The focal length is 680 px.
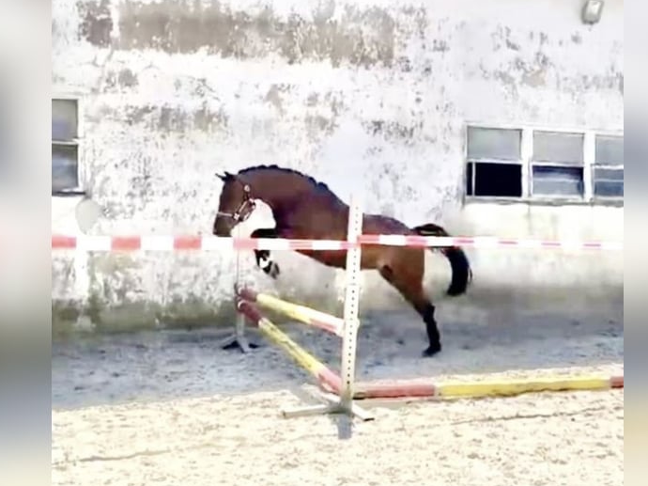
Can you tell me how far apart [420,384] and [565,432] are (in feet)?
2.40

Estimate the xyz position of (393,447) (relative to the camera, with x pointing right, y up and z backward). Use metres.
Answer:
(0.26, -0.76, -2.55)

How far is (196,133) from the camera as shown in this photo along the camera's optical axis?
4398 mm

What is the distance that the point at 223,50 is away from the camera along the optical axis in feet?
14.5

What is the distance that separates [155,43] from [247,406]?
7.93 feet

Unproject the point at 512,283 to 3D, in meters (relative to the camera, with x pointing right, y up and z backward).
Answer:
(1.37, -0.29, -4.93)

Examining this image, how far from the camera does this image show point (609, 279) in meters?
5.14

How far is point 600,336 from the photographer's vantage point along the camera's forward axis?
4.90 meters

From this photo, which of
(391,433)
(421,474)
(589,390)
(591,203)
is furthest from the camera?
(591,203)

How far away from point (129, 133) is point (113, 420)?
2024 millimetres

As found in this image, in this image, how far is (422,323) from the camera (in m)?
4.67

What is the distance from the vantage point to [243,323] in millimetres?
4267

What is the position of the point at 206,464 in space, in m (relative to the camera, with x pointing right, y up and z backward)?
(-0.40, -0.76, -2.36)

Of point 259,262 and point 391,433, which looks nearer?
point 391,433

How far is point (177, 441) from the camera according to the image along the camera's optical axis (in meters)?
2.63

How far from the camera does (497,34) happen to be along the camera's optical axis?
487 centimetres

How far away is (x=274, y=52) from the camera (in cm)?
451

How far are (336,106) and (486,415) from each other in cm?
243

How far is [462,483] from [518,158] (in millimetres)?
3267

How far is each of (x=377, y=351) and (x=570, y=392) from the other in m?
1.32

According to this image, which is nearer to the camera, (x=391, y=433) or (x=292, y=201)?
(x=391, y=433)

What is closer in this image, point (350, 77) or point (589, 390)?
point (589, 390)

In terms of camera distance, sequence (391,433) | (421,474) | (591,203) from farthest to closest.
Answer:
(591,203)
(391,433)
(421,474)
